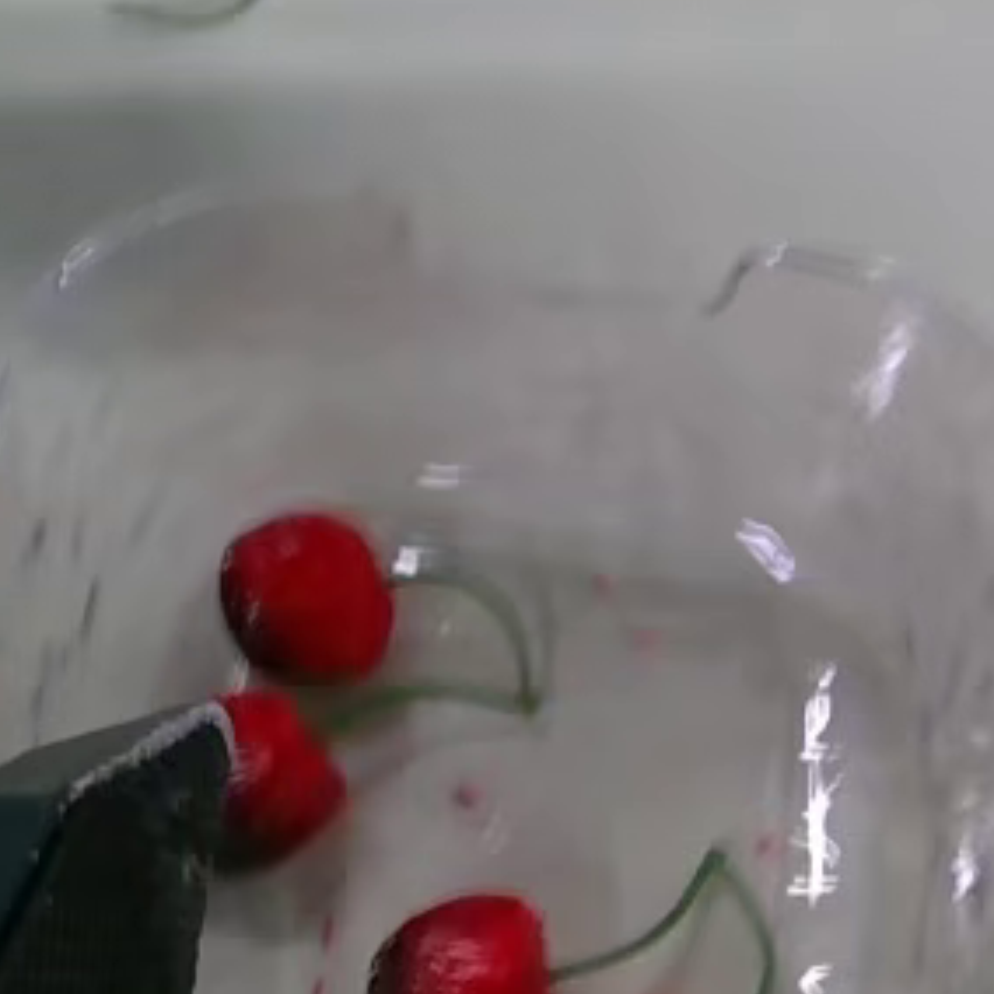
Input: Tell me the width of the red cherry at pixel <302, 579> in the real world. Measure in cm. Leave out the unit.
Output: 2.9
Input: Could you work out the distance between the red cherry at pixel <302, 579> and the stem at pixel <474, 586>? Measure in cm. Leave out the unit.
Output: 3.8
